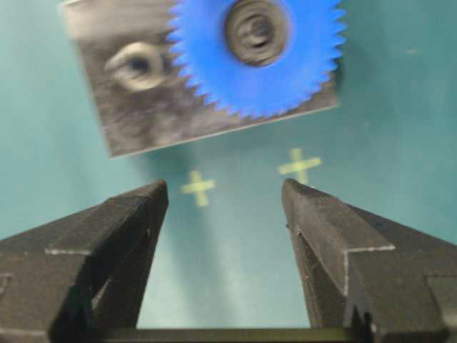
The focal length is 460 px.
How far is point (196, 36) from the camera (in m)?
0.229
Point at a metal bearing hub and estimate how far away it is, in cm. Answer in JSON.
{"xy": [255, 23], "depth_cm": 22.9}
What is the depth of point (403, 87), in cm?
29.5
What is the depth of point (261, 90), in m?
0.234
